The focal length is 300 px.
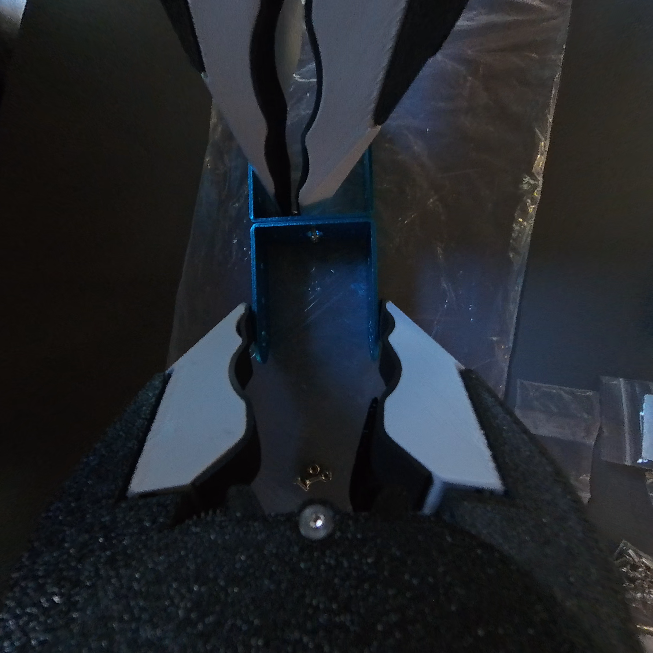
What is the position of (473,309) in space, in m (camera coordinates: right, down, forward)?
(0.075, -0.009, 0.154)

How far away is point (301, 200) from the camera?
0.13 m

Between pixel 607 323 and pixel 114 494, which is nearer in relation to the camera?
pixel 114 494

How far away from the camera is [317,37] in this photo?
0.08m

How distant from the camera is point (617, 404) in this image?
0.15m

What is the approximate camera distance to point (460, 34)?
16.0 centimetres

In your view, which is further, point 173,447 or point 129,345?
point 129,345

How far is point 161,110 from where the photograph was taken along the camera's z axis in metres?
0.16

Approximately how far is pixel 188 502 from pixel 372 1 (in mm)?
124

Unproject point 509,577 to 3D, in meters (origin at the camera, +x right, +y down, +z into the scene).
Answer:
(0.028, 0.038, 0.045)

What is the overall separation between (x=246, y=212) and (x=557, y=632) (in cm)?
17.5

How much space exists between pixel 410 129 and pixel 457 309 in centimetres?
9.8

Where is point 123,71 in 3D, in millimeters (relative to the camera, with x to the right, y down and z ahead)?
(-114, -143, 166)

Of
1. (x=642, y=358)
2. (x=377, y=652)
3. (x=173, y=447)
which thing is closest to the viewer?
(x=377, y=652)

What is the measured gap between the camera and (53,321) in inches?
6.34

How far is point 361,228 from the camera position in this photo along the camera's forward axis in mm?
141

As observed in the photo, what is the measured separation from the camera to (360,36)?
81mm

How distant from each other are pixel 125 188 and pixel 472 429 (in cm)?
20.1

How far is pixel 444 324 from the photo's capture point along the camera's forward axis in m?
0.15

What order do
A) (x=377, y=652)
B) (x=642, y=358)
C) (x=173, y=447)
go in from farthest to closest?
(x=642, y=358), (x=173, y=447), (x=377, y=652)

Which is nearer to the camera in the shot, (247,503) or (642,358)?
(247,503)

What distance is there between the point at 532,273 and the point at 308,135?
5.03 inches

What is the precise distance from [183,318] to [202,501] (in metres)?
0.12
